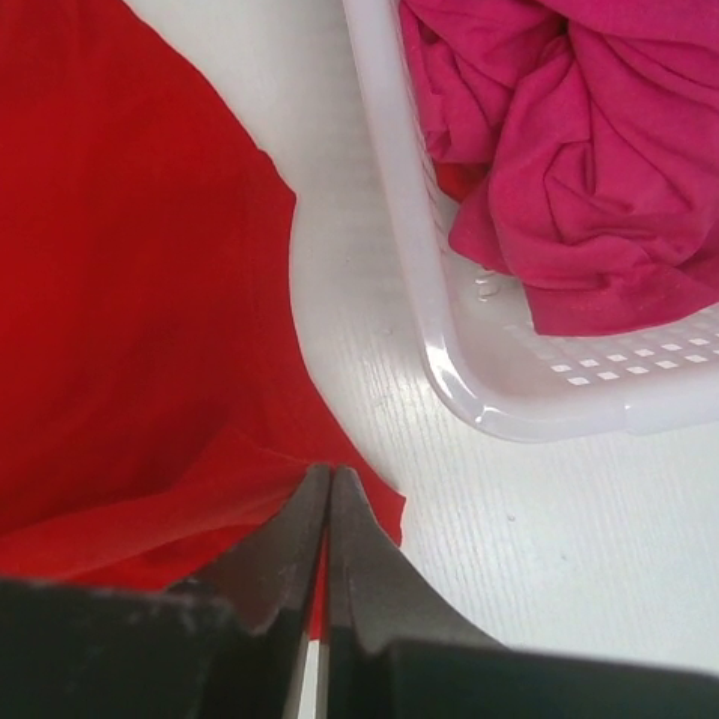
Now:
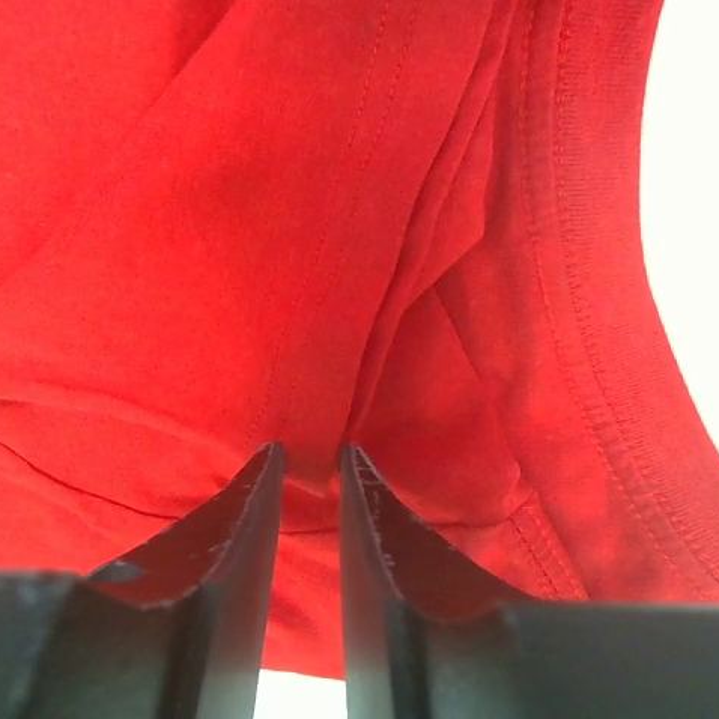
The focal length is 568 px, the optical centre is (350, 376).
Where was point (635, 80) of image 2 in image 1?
[283, 298]
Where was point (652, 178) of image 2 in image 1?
[304, 335]
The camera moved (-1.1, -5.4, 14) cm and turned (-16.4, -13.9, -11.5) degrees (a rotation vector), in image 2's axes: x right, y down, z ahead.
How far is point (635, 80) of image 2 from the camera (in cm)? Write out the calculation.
Same point in image 1: (283, 298)
Lens distortion: small
Without the rotation = (283, 298) rotated by (16.4, 13.9, 11.5) degrees = (458, 121)
Disparity in x = 458 − 635 = -177 px
Pixels from centre = 458 − 350 = 108 px
Depth = (focal length × move right − pixels from centre × move ahead) ÷ disparity = (568 × (-1.1) − 108 × 14) ÷ (-177) = (-624.8 − 1512) ÷ (-177) = -2136.8 ÷ (-177) = 12.1 cm
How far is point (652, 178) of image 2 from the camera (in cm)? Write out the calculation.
Same point in image 1: (304, 335)
Lens distortion: small
Without the rotation = (304, 335) rotated by (16.4, 13.9, 11.5) degrees = (472, 167)
Disparity in x = 472 − 652 = -180 px
Pixels from centre = 472 − 350 = 122 px
Depth = (focal length × move right − pixels from centre × move ahead) ÷ disparity = (568 × (-1.1) − 122 × 14) ÷ (-180) = (-624.8 − 1708) ÷ (-180) = -2332.8 ÷ (-180) = 13.0 cm
